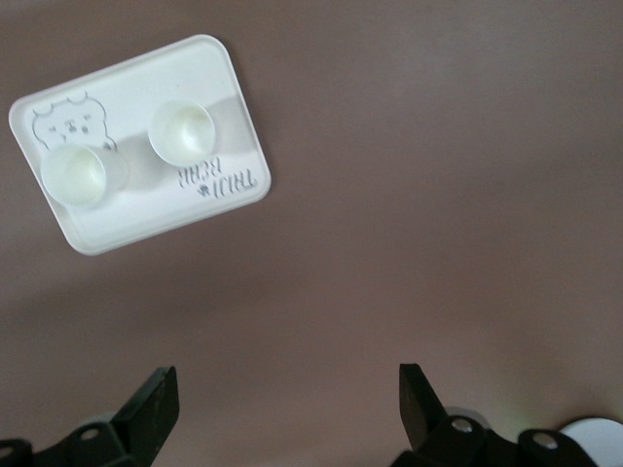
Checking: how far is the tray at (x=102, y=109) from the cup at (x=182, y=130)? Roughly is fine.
A string stretched from the tray at (x=102, y=109) to the cup at (x=182, y=130) would measure 110 millimetres.
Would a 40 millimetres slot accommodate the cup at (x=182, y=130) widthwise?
Nope.
